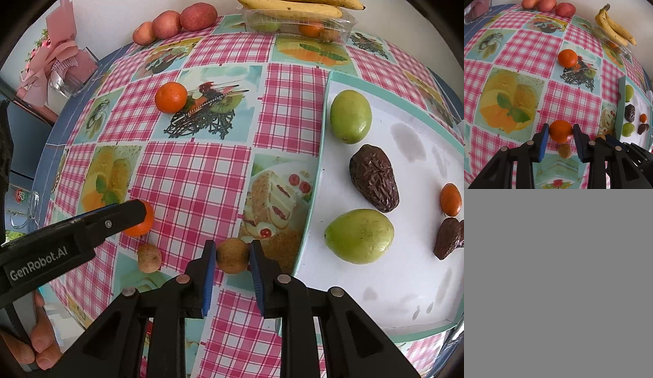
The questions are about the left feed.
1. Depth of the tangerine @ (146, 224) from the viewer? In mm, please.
136 mm
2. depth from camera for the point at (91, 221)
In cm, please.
7.7 cm
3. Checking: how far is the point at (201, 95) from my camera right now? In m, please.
0.182 m
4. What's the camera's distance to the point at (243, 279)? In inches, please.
5.2 in
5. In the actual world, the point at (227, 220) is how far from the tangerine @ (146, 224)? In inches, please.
2.7 in
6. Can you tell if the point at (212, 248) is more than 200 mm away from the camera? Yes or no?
No
